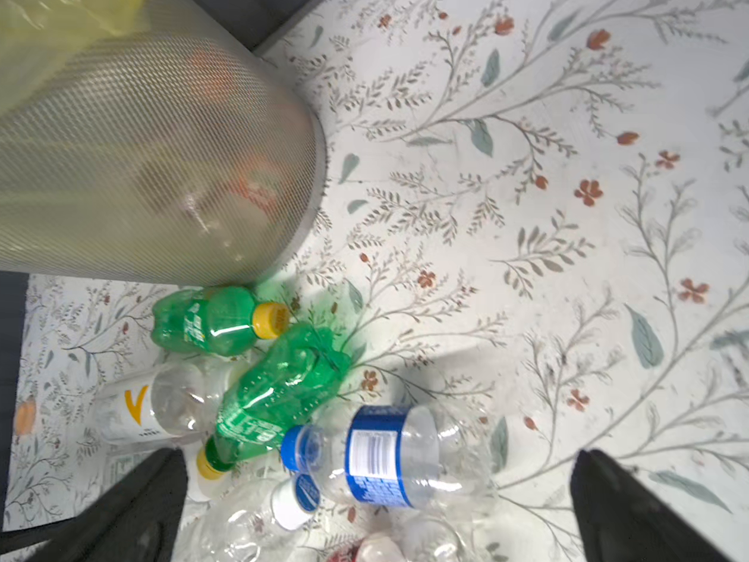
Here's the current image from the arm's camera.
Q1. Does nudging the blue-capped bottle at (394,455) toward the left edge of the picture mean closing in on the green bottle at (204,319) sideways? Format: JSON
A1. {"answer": "yes"}

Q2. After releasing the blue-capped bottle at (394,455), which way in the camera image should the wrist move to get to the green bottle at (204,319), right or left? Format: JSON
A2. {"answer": "left"}

